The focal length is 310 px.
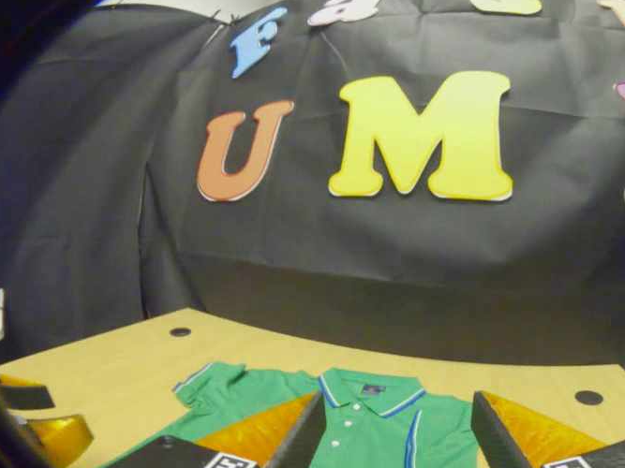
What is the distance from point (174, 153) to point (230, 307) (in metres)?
0.570

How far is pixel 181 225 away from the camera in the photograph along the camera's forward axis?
82.8cm

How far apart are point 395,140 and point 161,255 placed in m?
0.771

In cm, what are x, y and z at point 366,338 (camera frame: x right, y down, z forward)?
(10.4, 24.3, 57.5)

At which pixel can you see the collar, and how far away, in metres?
(368, 389), 0.408 metres

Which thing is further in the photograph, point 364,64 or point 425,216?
point 364,64

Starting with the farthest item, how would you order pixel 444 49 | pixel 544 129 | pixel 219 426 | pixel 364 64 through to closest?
pixel 364 64 → pixel 444 49 → pixel 544 129 → pixel 219 426

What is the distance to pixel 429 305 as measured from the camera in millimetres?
493

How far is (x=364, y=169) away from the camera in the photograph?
56.0 cm

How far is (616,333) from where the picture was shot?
0.314 meters

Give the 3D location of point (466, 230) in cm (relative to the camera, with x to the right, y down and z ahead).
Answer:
(25.2, -1.0, 45.0)

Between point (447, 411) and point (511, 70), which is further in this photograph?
point (511, 70)

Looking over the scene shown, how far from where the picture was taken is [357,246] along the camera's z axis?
0.553 metres

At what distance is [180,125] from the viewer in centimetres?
88.2

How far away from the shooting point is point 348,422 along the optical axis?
0.326 m

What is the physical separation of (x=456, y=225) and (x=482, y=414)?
1.358 feet

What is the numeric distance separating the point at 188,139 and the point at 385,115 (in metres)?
0.632

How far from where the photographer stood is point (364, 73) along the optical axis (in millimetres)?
603
